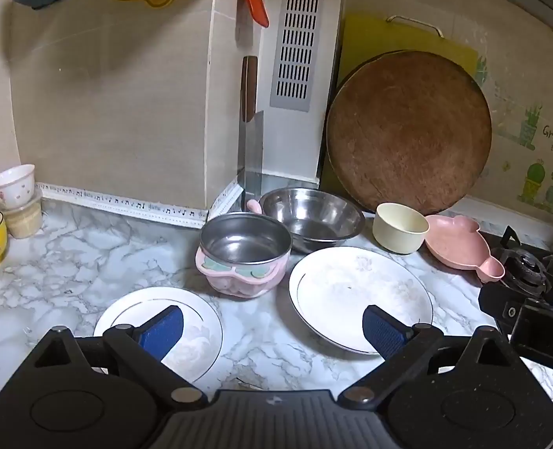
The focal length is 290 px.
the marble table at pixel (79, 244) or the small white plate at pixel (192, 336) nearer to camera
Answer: small white plate
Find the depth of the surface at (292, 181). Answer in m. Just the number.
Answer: 0.644
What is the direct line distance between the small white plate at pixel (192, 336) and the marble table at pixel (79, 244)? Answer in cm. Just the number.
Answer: 30.6
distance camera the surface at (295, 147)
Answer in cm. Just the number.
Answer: 61.2
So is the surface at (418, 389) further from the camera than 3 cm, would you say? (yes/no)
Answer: yes
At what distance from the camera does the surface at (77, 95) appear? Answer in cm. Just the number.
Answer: 37.0
